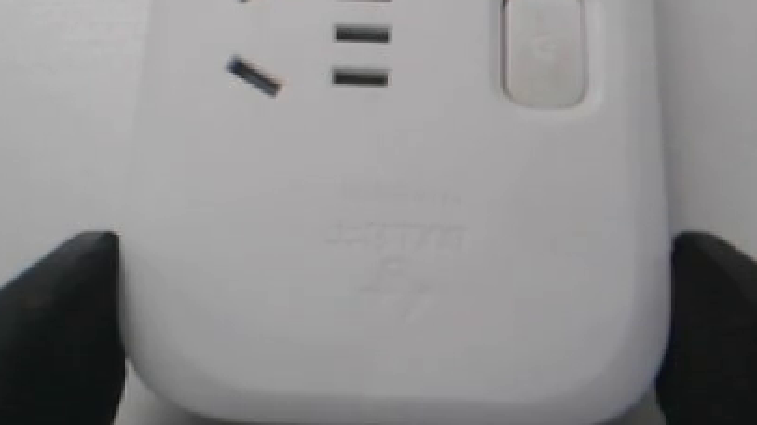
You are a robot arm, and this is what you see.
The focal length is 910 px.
With depth held fixed, what translation aligns the gripper with the strip at x=396, y=151? (in cm)
=> left 0.1 cm, up 2.4 cm
